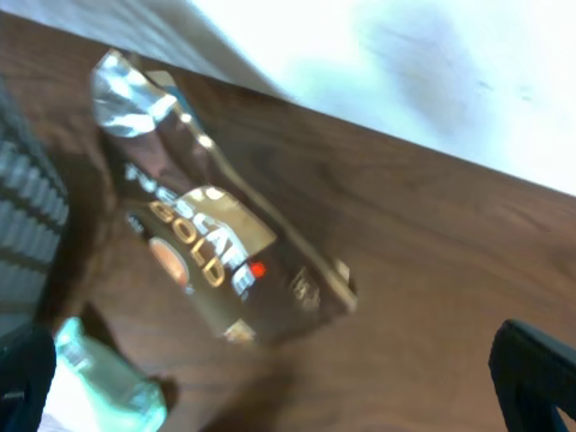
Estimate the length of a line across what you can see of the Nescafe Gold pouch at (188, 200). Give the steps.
True size ≈ 19.9 cm
Opposite edges: (94, 99), (306, 327)
Size in pixels = √((306 - 94)² + (327 - 99)²) = 311 px
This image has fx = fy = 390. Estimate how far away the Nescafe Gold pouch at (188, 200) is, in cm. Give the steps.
Distance from the camera = focal length · true size / size in pixels = 390 · 19.9 / 311 = 25.0 cm
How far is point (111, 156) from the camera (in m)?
0.279
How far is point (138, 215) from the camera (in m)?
0.328
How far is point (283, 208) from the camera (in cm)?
44.6
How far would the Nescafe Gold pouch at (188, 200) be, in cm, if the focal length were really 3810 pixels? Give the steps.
Distance from the camera = focal length · true size / size in pixels = 3810 · 19.9 / 311 = 243.8 cm
